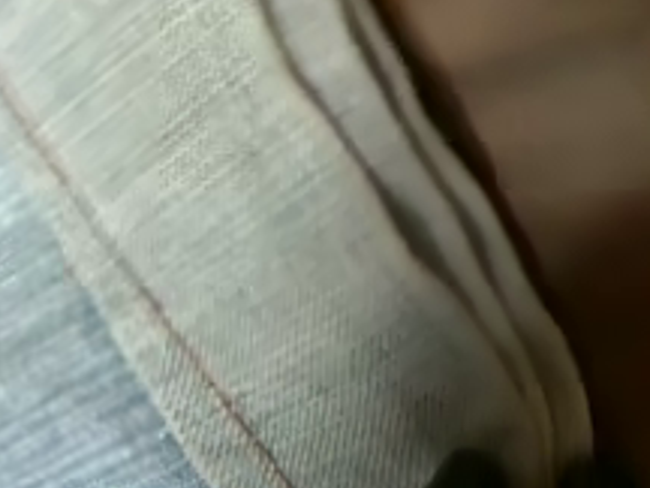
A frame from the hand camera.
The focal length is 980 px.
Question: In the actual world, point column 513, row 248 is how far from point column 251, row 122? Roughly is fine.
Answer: 1 in

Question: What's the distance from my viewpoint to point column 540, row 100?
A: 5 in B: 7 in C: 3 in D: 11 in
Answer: C

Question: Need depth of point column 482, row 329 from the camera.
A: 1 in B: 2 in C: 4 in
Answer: C

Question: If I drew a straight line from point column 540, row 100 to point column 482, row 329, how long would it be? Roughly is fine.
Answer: 1 in

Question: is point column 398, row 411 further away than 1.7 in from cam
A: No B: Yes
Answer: B

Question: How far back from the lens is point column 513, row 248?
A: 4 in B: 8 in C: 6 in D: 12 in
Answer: A

